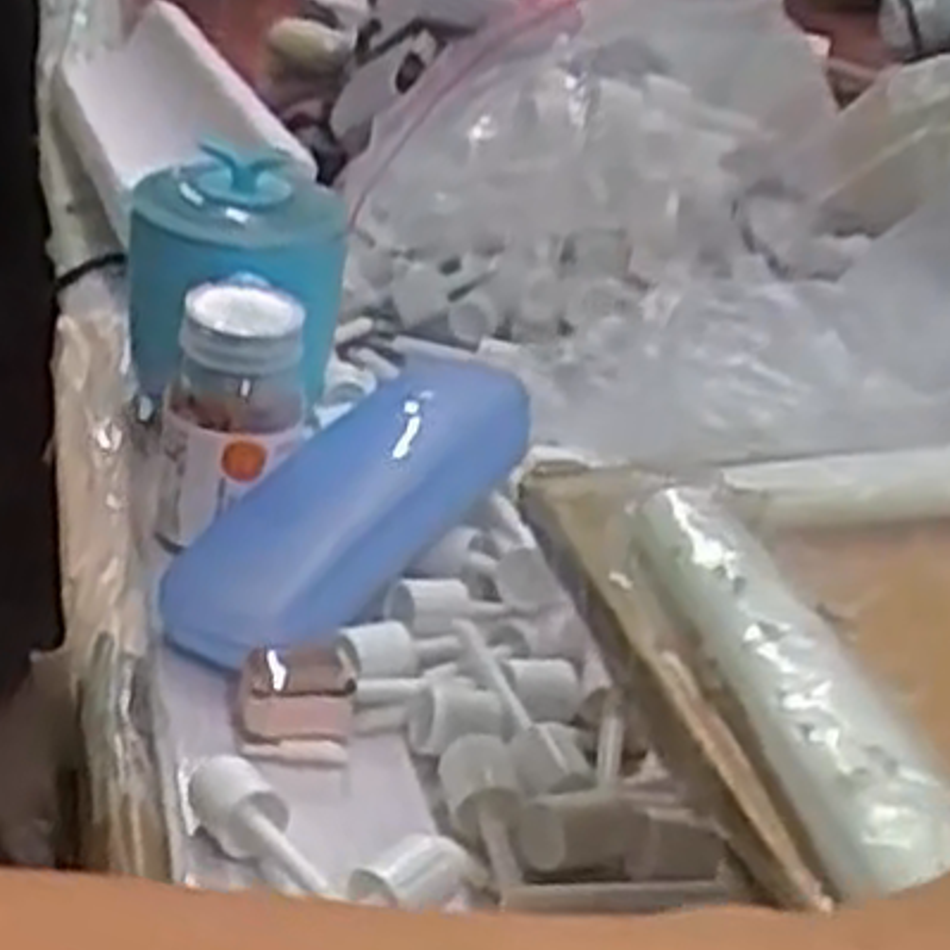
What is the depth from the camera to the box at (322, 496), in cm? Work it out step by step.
Opposite edges: (186, 654), (515, 376)
Physical size parallel to the image plane ≈ 13.8 cm
Size in pixels = √((515 − 186)² + (654 − 376)²) = 431 px
Focal length ≈ 1740 px
Distance from the camera = focal length × physical size / size in pixels = 1740 × 13.8 / 431 = 55.7 cm
